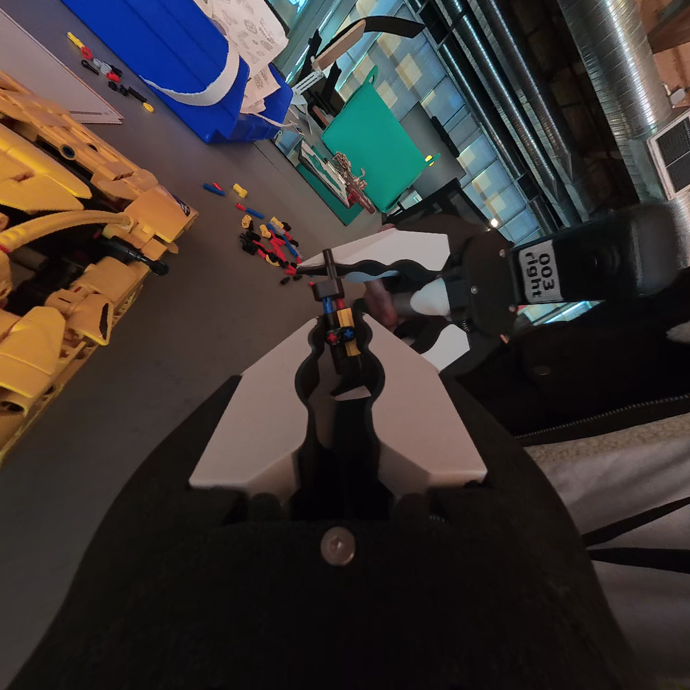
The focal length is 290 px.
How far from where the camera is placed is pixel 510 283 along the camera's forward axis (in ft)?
0.697

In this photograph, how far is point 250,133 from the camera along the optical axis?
40.6cm

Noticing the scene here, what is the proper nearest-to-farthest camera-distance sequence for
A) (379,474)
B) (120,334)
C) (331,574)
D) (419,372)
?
(331,574)
(379,474)
(419,372)
(120,334)

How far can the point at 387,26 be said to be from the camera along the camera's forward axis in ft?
3.663

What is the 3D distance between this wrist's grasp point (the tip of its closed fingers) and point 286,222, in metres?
0.326

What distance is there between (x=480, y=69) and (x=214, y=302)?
21.906ft

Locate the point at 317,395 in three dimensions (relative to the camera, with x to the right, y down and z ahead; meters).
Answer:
(-0.024, 0.044, 0.251)

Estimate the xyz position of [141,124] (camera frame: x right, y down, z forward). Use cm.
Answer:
(-20.1, -21.8, 28.7)

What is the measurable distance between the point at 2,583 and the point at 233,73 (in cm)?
41.5

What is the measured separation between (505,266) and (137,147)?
0.330 metres

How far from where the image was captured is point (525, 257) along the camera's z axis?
20.1 centimetres

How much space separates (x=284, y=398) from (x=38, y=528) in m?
0.102

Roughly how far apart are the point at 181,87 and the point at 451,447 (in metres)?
0.466

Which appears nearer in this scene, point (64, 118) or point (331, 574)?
point (331, 574)

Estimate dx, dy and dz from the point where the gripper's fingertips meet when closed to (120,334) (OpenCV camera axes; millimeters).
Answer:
(-122, 8, 5)

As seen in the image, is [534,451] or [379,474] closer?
[379,474]

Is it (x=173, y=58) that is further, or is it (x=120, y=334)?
(x=173, y=58)

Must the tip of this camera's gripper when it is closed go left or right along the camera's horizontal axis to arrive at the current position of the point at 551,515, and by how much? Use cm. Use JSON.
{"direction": "right", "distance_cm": 4.1}

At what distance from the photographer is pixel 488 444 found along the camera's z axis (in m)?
0.072

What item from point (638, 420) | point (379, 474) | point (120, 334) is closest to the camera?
point (379, 474)

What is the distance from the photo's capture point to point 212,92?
30.3 cm

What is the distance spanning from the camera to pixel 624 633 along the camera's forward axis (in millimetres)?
181

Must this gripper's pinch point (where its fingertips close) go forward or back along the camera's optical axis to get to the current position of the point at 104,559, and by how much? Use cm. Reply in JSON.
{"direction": "back", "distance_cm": 10.1}

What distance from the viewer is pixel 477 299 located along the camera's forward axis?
0.197 meters

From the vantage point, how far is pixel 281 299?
0.296 m

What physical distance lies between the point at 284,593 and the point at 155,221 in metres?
0.180

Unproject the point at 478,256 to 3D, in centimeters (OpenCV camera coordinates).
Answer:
(9.1, -6.0, 19.8)
